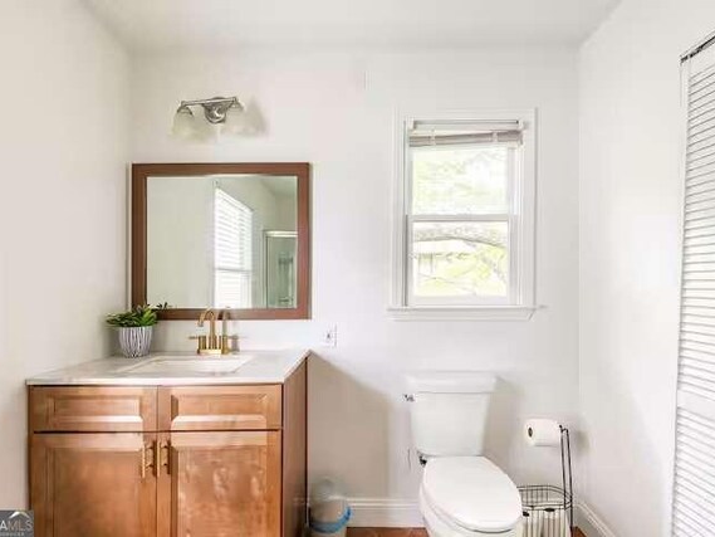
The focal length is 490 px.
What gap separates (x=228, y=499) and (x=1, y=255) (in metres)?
1.14

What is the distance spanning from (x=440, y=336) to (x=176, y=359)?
1.30 m

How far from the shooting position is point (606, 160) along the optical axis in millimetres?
2223

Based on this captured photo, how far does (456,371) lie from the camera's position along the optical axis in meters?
2.46

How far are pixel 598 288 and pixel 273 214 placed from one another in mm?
1619

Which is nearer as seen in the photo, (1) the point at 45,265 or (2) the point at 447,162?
(1) the point at 45,265

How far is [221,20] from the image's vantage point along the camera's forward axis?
2.25 metres

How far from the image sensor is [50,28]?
1.87 metres

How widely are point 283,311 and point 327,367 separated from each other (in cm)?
37

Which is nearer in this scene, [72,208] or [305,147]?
[72,208]

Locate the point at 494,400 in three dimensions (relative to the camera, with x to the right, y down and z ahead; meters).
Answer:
(0.69, 0.67, 2.48)

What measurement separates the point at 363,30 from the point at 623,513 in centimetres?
242

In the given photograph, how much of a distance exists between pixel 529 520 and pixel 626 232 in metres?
1.38

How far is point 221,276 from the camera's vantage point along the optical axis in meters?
2.52

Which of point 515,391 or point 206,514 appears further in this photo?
point 515,391

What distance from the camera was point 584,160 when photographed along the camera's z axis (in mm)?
2438

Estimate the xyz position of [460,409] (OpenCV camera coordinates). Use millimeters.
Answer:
(482, 659, 2293)

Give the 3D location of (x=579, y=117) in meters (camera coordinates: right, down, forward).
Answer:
(1.13, -0.77, 2.49)

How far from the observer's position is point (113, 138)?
2.37 metres

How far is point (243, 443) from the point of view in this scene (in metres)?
1.76

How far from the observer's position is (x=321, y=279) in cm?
250
